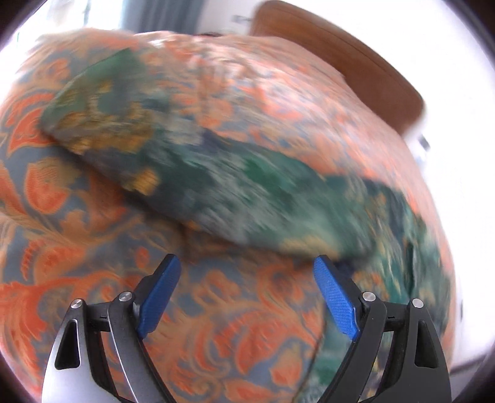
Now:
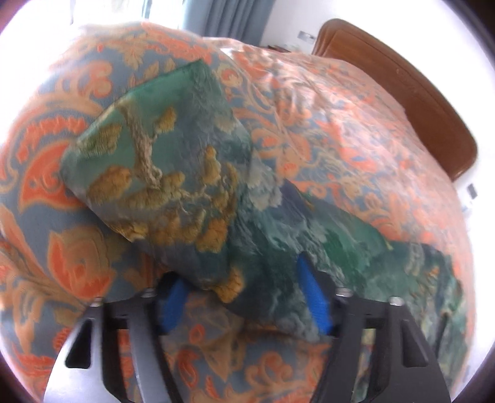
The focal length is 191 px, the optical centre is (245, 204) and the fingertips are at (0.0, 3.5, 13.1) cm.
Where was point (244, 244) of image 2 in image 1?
[158, 158]
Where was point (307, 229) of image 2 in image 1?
[225, 159]
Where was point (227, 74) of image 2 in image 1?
[151, 57]
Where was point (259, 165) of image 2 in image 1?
[178, 117]
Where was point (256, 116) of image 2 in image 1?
[178, 84]
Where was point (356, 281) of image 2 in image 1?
[279, 195]
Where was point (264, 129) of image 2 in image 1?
[184, 93]
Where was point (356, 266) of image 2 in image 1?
[279, 184]
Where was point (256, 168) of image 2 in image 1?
[174, 118]
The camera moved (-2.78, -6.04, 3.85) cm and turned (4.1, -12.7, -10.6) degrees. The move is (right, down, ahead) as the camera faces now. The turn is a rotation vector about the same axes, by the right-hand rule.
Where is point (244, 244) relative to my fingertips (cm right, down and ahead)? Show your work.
Match in image 1: (158, 158)
Lens distortion: too large to triangulate
Depth ~ 12.9 cm
Right of the camera = (x - centre x) * depth / focal length = (244 - 245) * 12.9 / 191 = -0.1 cm
Down from the camera = (y - centre y) * depth / focal length = (244 - 204) * 12.9 / 191 = 2.7 cm
From the fingertips = (right, down, depth) - fingertips = (-0.1, 2.7, 12.9) - (0.0, 3.5, 13.1) = (-0.1, -0.8, -0.2) cm
Between the fingers? yes
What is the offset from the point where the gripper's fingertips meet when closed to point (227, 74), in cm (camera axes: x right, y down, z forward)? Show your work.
Match in image 1: (151, 57)
Lens distortion: too large to triangulate
Depth ~ 17.8 cm
Right of the camera ~ -2.0 cm
Down from the camera ~ -14.5 cm
From the fingertips = (right, down, depth) - fingertips = (-2.0, -14.5, 17.8) - (0.0, 3.5, 13.1) = (-2.0, -18.0, 4.7) cm
Between the fingers? no
